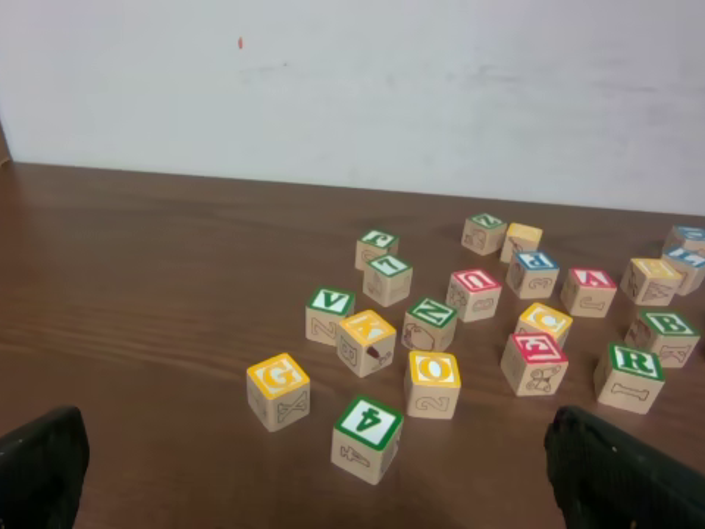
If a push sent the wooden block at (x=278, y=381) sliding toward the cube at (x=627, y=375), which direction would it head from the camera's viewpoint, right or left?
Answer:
Right
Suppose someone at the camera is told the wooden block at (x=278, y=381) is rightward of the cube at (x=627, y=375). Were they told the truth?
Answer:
No
